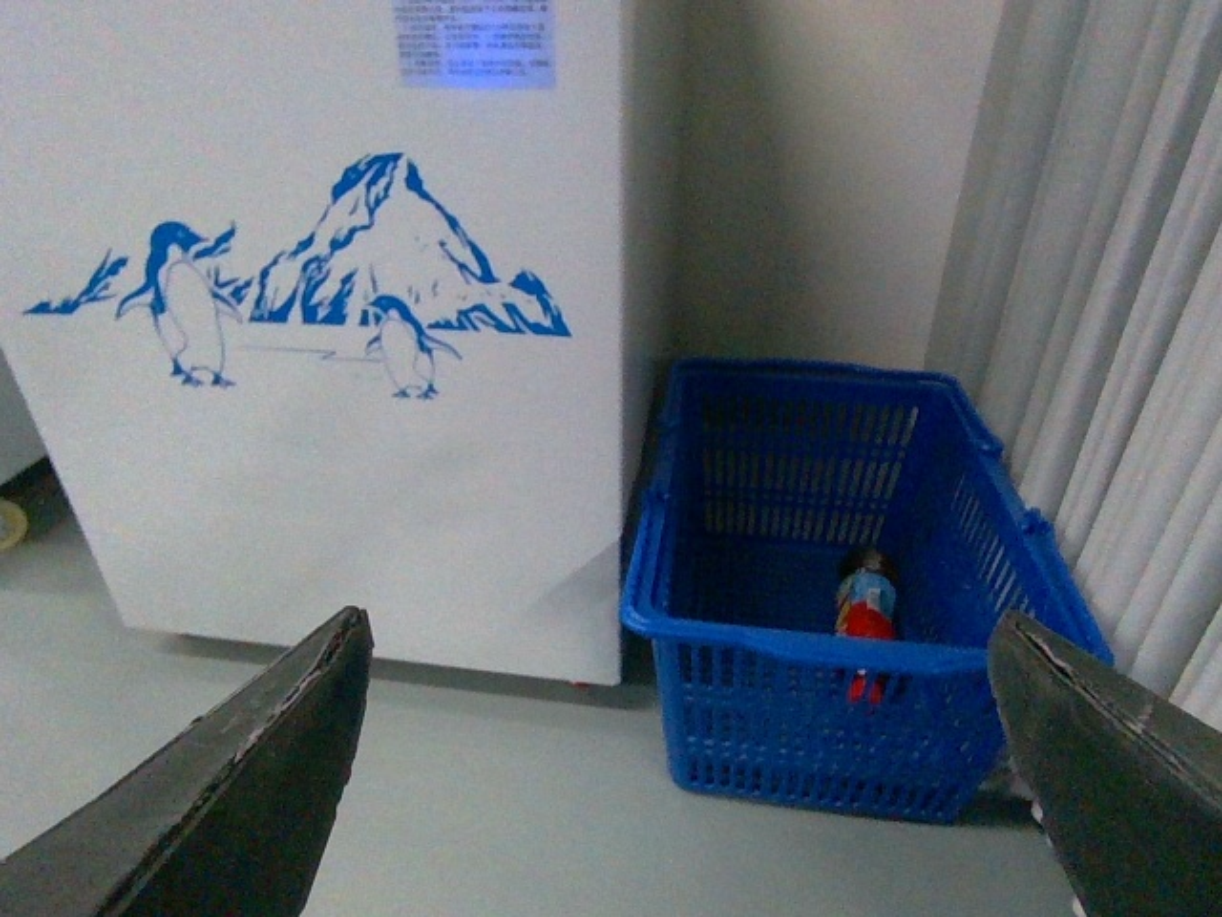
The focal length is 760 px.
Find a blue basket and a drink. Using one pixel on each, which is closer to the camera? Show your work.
Blue basket: pixel (842, 767), depth: about 64.1 cm
Drink: pixel (865, 608), depth: about 78.7 cm
Comparison: 64.1 < 78.7
Answer: blue basket
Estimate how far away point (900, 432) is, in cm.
85.8
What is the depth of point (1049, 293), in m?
0.654
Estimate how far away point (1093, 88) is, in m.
0.577
